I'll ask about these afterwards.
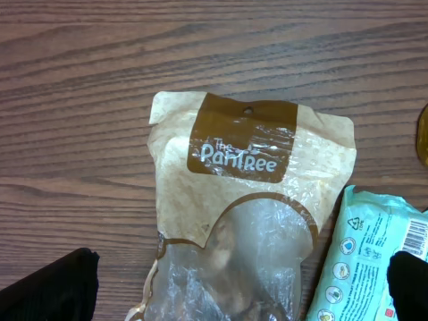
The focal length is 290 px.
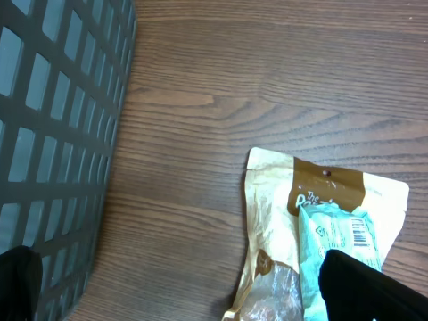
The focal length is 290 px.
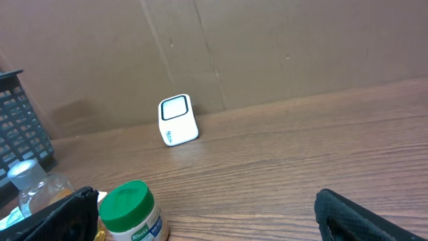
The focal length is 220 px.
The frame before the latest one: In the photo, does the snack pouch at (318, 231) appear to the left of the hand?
no

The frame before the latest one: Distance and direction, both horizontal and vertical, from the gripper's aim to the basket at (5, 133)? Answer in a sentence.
Getting the TCP in line with the basket at (5, 133) takes 7.1 cm left and 2.9 cm up.

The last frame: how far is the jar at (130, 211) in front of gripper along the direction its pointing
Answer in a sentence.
The fingertips would draw level with the jar at (130, 211) after a forward move of 11.5 cm.

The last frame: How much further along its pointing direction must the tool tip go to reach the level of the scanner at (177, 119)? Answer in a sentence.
The forward offset of the scanner at (177, 119) from the gripper's fingertips along the gripper's axis is 41.1 cm.

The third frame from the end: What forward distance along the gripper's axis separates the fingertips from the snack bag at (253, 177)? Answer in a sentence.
The forward distance from the fingertips along the gripper's axis to the snack bag at (253, 177) is 11.0 cm.

